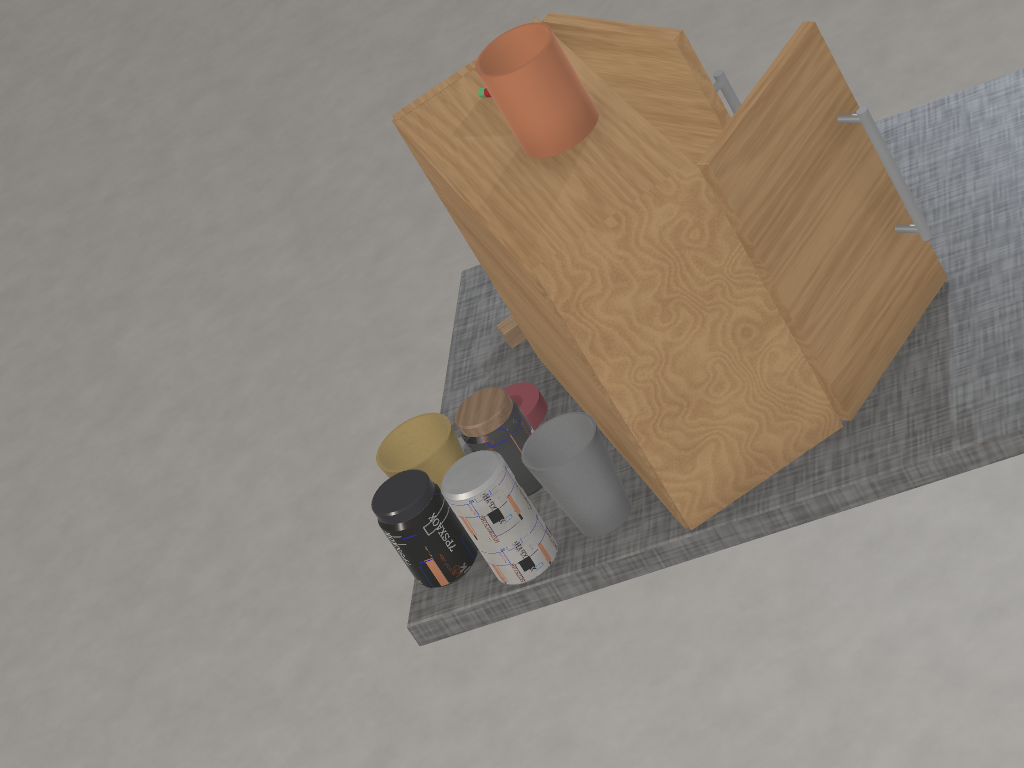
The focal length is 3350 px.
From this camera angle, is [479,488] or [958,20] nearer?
[479,488]

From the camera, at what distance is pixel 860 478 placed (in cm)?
305.0

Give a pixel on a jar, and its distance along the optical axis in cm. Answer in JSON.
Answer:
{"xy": [497, 431], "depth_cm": 322.5}

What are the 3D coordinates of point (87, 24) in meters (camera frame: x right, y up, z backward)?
(-0.847, 0.717, -6.684)

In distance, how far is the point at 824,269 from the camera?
10.088 feet

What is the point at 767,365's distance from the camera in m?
3.063

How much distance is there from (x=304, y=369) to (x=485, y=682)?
969mm

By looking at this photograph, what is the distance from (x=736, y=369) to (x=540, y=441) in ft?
0.730

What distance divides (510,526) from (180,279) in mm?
2664

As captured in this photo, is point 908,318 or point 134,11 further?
point 134,11

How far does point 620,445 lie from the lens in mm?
3196

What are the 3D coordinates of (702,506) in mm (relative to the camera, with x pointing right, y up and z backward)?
(176, -113, -3103)

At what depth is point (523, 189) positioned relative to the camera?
306.4 cm

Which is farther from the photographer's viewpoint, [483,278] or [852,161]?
[483,278]

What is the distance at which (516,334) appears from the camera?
347.9cm

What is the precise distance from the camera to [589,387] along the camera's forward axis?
3110 millimetres

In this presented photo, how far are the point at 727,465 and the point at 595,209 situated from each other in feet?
0.938

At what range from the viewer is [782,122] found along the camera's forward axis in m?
3.020
